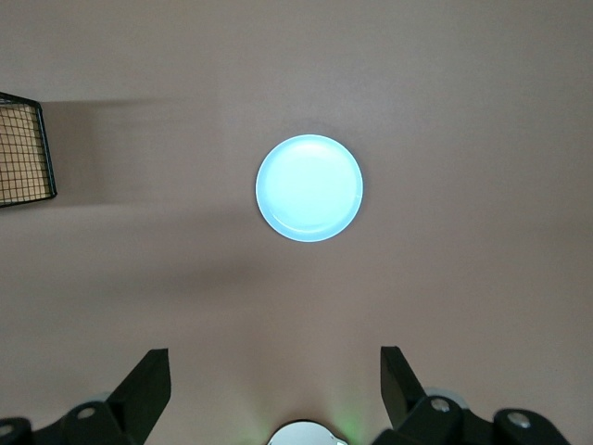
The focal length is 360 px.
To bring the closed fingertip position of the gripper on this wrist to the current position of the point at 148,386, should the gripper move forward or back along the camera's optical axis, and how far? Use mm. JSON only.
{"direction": "back", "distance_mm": 35}

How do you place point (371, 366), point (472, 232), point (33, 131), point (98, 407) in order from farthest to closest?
point (371, 366), point (472, 232), point (33, 131), point (98, 407)

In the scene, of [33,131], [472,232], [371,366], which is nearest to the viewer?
[33,131]

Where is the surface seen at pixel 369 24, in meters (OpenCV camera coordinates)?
(0.114, -0.323, 0.577)

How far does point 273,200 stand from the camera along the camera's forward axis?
62.4cm

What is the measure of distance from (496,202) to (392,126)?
23.8 centimetres

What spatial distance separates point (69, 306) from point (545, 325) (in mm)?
906

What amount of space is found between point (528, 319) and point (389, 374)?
2.335 ft

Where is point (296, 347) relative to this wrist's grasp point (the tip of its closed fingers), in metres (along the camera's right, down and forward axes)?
(0.007, 0.175, 0.518)

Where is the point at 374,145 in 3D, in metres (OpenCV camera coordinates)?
(0.130, -0.136, 0.616)

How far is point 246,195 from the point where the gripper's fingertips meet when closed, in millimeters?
478

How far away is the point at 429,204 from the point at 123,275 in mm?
562

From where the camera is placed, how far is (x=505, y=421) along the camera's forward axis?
0.312 ft

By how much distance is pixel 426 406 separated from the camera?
0.342ft

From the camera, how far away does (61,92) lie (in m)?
0.573

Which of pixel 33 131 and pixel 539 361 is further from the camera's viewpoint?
pixel 539 361

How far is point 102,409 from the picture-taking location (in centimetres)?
10.7

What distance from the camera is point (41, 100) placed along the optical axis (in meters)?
0.574

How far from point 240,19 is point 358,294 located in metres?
0.510

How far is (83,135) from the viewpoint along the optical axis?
58.8 centimetres

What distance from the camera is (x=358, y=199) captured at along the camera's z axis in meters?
0.620

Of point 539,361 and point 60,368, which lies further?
point 539,361

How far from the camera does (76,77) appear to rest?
57.0 cm

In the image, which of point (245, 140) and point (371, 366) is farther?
point (371, 366)

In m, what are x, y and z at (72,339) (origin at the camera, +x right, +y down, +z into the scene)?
(-0.418, 0.214, 0.657)

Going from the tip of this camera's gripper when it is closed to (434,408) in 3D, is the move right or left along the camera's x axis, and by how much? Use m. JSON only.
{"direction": "right", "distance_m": 0.050}

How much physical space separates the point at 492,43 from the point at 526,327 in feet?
1.746
